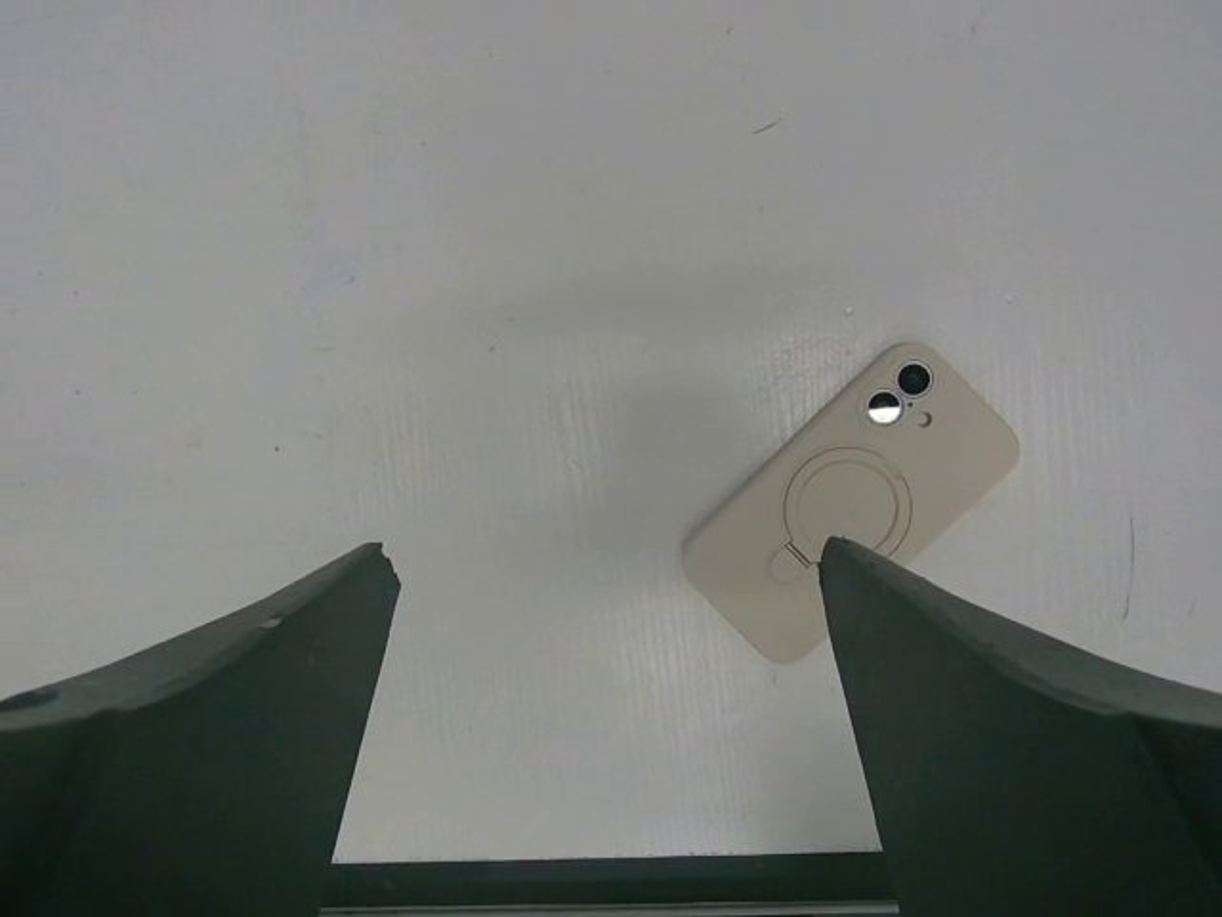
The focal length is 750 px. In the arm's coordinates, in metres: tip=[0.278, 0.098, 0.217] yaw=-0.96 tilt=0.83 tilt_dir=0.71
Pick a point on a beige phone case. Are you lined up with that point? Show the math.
Beige phone case: pixel (888, 488)
Spot straight below the gripper: (661, 479)
Error right in the image ≈ 0.103 m
Error up in the image ≈ -0.003 m
Image right, in the arm's axes = (cos(yaw), sin(yaw)) = (cos(-0.96), sin(-0.96)) = (0.574, -0.819)
Image up, in the arm's axes = (-sin(yaw), cos(yaw)) = (0.819, 0.574)
Move = error right * image right + error up * image up = 0.103 * (0.574, -0.819) + (-0.003) * (0.819, 0.574) = (0.057, -0.086) m
New position = tip + move = (0.278, 0.098) + (0.057, -0.086) = (0.335, 0.012) m
Distance to move = sqrt(0.057^2 + (-0.086)^2) = 0.103 m
Lined up (within 0.02 m)? 0.103 >= 0.02, so no
